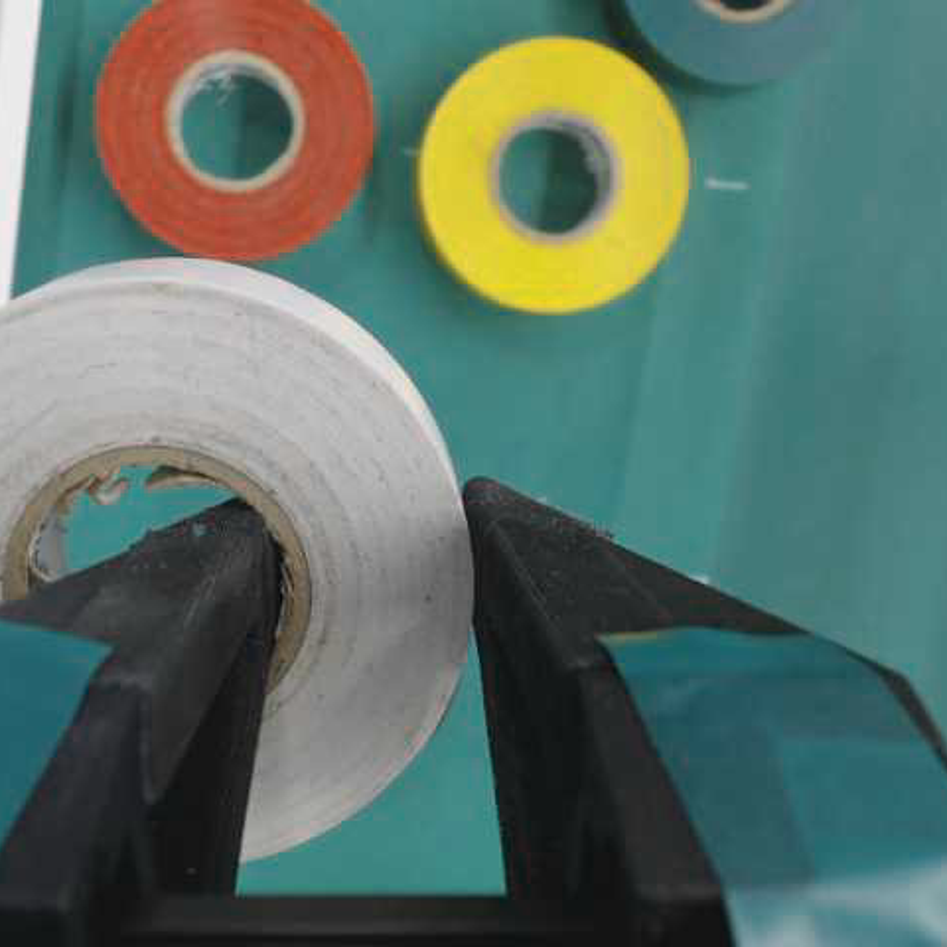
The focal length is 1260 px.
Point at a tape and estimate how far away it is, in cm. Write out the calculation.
Position in the image: (559, 83)
Edge pixels: (419, 175), (689, 175)
Size in the image = 689 - 419 = 270 px
True size ~ 7.7 cm
Depth = focal length * true size / size in the image = 1260 * 7.7 / 270 = 35.9 cm
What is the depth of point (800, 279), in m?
0.381
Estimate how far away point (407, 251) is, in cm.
37.1
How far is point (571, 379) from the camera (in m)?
0.379
